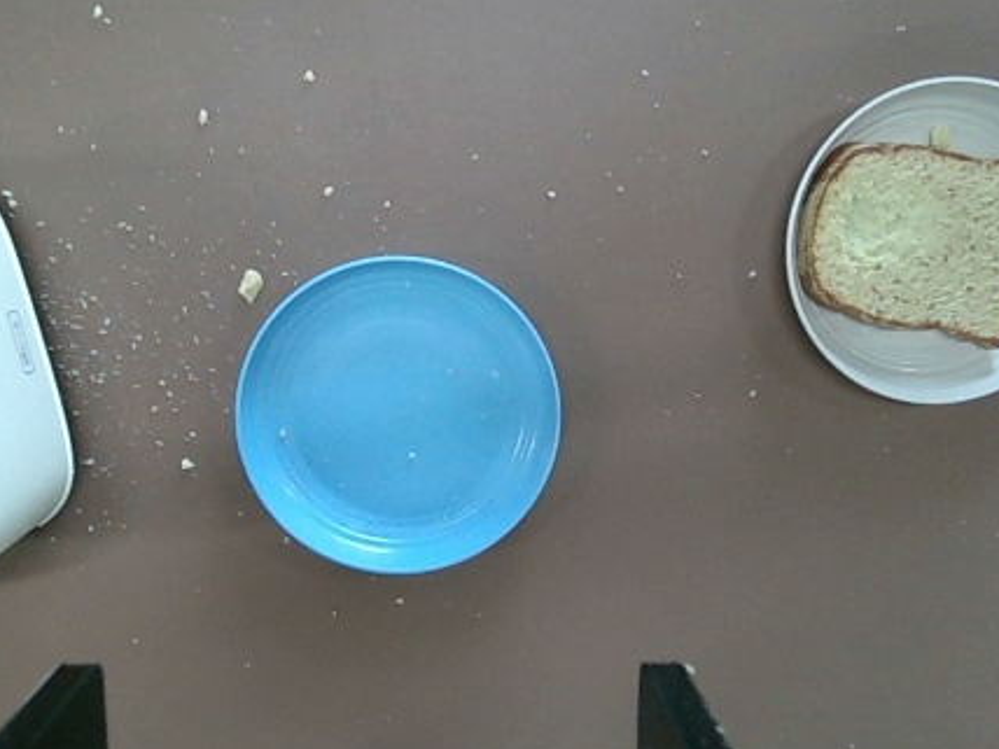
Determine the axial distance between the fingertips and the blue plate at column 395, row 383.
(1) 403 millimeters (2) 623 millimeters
(1) 403 millimeters

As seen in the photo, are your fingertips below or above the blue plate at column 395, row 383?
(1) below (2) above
(1) below

